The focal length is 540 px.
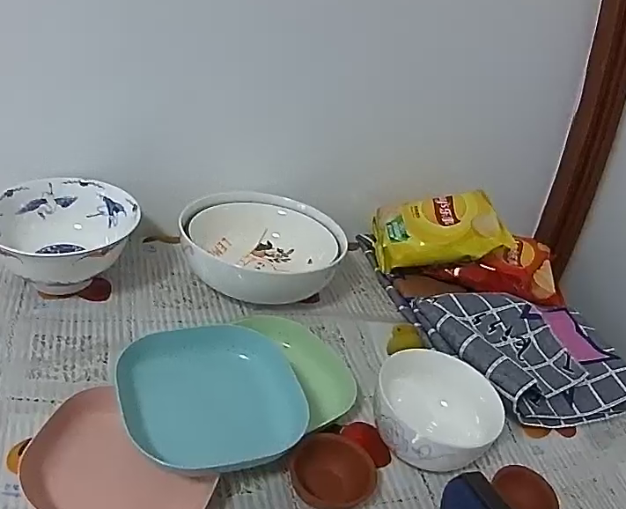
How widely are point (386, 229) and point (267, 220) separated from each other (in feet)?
0.511

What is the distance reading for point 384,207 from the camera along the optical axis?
0.756 meters

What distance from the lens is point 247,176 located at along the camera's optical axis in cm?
70.3

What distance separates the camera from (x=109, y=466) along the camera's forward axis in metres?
0.371

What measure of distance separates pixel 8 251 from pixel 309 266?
1.153 ft

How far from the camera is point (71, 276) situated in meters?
0.507

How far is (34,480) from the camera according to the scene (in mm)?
332

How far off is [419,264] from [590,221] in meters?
0.372

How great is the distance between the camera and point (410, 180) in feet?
2.573

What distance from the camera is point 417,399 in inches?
19.98

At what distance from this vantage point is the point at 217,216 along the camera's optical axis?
67.2cm

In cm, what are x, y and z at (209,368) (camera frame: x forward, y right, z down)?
(44.5, -8.7, 9.6)

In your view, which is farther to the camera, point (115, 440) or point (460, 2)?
point (460, 2)

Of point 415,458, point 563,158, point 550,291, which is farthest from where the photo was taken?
point 563,158

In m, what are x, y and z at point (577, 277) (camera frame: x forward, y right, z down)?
(0.866, 0.462, 0.027)

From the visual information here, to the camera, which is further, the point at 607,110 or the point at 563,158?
the point at 563,158

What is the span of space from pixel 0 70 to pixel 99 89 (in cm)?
12.2

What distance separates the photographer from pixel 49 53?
539 mm

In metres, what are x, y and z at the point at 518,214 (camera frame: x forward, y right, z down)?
(0.884, 0.353, -0.075)

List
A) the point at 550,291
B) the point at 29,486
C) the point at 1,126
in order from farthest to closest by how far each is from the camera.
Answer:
the point at 550,291
the point at 1,126
the point at 29,486

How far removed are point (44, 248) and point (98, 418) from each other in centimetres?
27.6

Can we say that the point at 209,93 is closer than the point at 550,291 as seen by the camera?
Yes

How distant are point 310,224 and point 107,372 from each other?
328 mm
